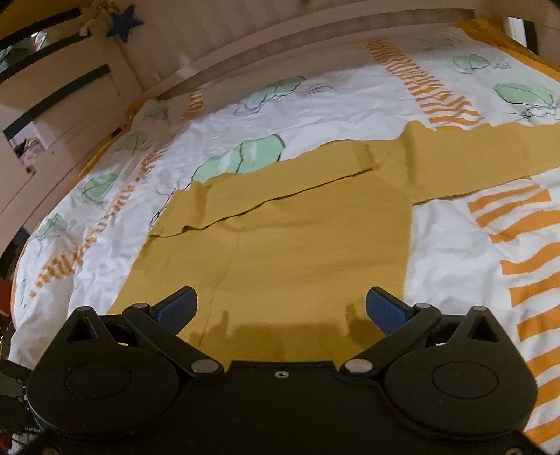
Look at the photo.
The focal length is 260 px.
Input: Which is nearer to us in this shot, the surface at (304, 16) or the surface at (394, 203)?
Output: Looks like the surface at (394, 203).
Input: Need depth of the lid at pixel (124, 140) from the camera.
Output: No lid in view, so I can't say.
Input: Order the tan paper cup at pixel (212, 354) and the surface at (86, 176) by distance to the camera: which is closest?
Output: I'd need a view that shows the tan paper cup, and this one doesn't.
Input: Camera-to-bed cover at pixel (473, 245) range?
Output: I'd estimate 178 mm.
